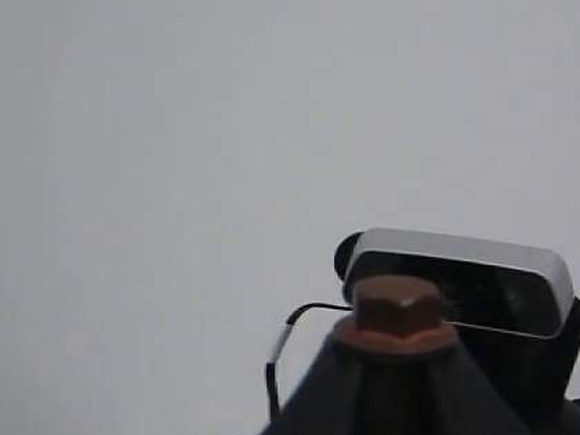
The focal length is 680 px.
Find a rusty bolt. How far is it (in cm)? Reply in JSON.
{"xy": [398, 305], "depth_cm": 10.6}
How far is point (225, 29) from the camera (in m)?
0.606
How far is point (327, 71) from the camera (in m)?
0.590
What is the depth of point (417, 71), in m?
0.571
